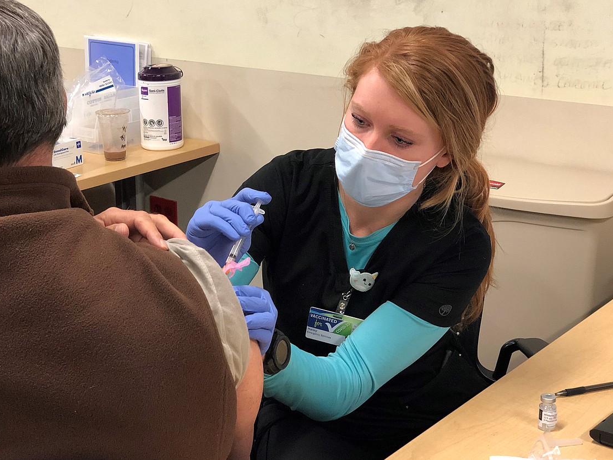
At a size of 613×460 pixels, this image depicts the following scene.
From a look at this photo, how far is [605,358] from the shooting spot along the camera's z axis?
124cm

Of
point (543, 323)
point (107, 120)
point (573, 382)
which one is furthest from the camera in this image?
point (107, 120)

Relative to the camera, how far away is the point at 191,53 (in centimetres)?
249

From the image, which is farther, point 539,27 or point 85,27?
point 85,27

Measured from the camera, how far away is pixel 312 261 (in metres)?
1.42

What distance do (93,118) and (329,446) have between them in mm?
1509

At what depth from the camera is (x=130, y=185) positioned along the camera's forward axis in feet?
9.06

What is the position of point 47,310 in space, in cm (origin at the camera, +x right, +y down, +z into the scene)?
(-23, 7, 59)

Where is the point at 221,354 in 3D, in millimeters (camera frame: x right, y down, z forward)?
(-91, 132, 712)

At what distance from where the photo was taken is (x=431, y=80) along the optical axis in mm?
1231

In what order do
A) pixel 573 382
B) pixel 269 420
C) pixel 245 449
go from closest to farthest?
1. pixel 245 449
2. pixel 573 382
3. pixel 269 420

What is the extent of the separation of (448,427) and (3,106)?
0.77 meters

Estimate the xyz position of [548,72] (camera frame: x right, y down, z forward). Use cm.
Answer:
(66, -43, 183)

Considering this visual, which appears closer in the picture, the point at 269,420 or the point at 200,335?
the point at 200,335

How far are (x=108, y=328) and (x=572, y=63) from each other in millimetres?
1574

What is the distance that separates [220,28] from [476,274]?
1484 mm

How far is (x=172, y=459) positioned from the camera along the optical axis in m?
0.69

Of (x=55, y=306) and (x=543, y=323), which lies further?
(x=543, y=323)

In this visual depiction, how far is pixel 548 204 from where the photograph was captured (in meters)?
1.60

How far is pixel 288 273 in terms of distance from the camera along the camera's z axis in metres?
1.44

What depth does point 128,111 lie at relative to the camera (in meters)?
2.33

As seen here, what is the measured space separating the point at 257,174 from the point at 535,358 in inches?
27.0

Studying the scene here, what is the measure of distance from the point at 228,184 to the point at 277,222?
115 cm
